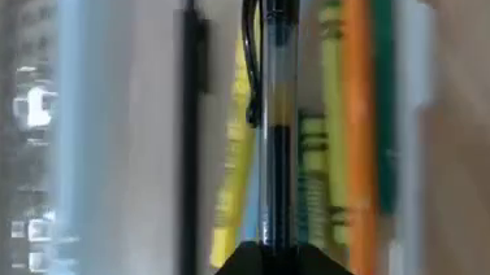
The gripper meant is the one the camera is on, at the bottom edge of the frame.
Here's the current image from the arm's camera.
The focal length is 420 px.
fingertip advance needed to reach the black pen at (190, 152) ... 67 millimeters.
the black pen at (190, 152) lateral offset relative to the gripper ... Left 33 millimeters.
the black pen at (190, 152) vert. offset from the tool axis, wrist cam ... Up 15 millimeters.
